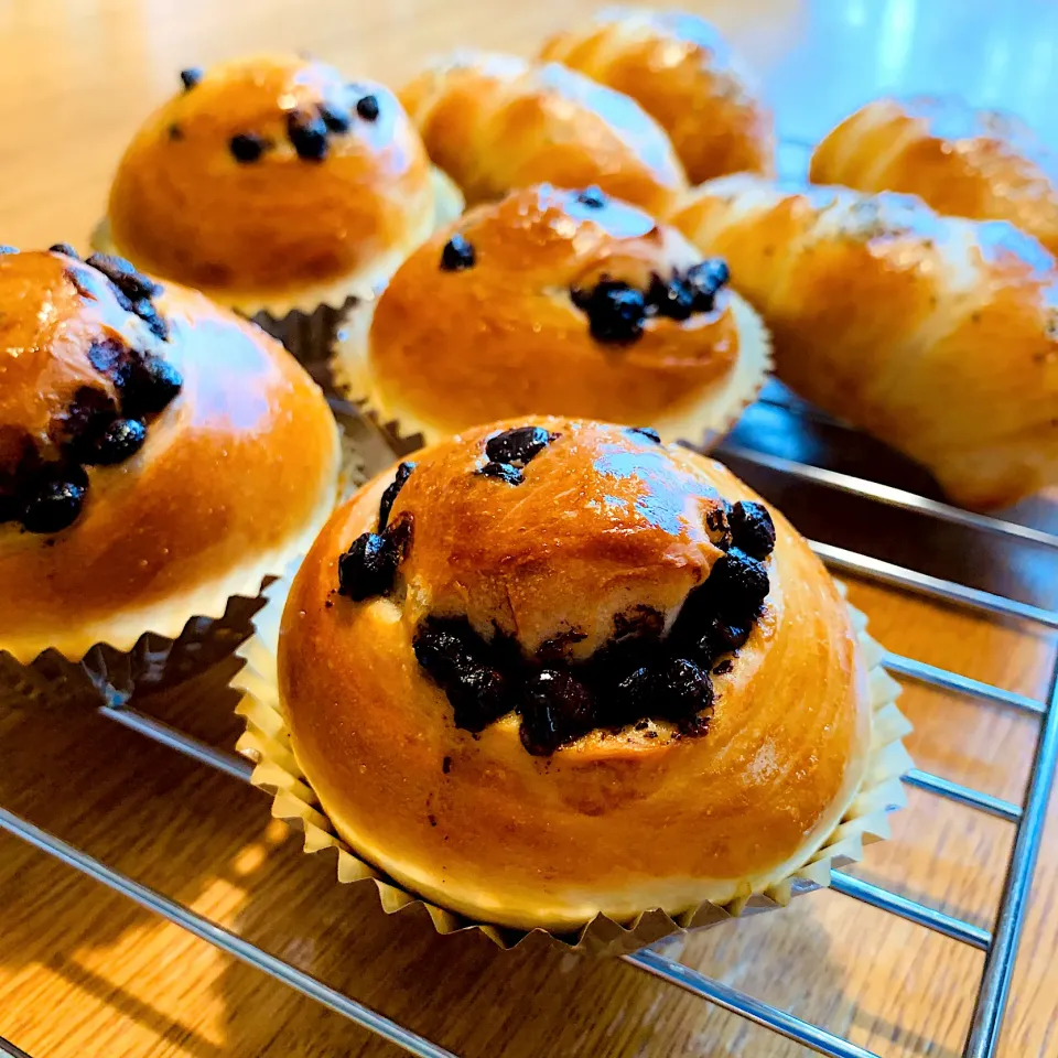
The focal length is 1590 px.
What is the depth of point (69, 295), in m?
0.224
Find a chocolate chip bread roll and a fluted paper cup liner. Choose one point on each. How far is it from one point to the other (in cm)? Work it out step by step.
Chocolate chip bread roll: at (573, 681), depth ≈ 18.9 cm
Fluted paper cup liner: at (598, 929), depth ≈ 19.3 cm
Gap across the image ≈ 3.1 cm
Depth gap = 19.3 - 18.9 = 0.4 cm
Total distance = sqrt(gap across the image^2 + depth gap^2) = sqrt(3.1^2 + 0.4^2) = 3.1 cm
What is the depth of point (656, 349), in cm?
26.8
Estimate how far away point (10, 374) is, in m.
0.215
